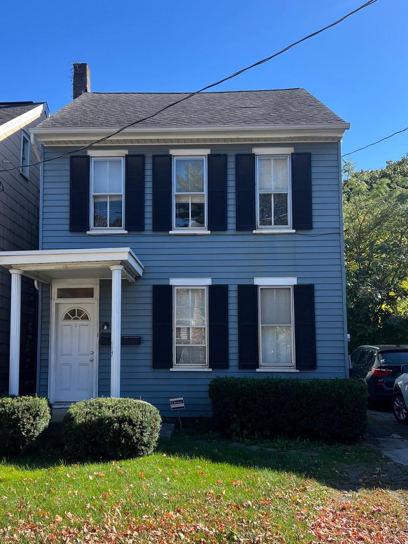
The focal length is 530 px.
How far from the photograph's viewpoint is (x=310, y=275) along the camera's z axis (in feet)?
37.1

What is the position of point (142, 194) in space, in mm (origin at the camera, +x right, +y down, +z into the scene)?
(-1325, -1660, 11533)

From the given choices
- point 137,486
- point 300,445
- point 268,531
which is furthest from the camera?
point 300,445

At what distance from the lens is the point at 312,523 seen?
4.86 metres

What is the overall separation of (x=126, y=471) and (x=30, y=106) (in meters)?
10.7

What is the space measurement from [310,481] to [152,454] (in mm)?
2489

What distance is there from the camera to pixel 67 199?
11.6 meters

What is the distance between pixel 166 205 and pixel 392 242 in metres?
10.6

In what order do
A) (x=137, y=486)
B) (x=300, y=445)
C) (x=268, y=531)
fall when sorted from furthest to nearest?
(x=300, y=445) > (x=137, y=486) > (x=268, y=531)

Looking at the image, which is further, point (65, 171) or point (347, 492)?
point (65, 171)

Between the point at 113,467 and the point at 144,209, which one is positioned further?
the point at 144,209

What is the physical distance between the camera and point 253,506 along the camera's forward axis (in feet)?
17.4

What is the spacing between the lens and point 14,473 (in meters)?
6.74

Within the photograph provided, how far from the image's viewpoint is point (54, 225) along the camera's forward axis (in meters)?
11.5

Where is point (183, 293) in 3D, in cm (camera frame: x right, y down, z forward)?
(-43, 45, 1133)

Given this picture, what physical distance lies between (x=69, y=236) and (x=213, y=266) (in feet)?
10.4

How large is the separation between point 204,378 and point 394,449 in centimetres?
394

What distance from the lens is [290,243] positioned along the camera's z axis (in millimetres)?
11413

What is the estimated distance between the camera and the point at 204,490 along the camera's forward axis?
5860 millimetres

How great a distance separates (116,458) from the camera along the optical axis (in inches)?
297

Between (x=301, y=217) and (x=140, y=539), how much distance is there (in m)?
8.22

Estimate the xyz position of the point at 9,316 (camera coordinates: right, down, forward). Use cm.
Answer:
(-450, 102, 1218)

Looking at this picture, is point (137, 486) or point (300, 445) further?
point (300, 445)
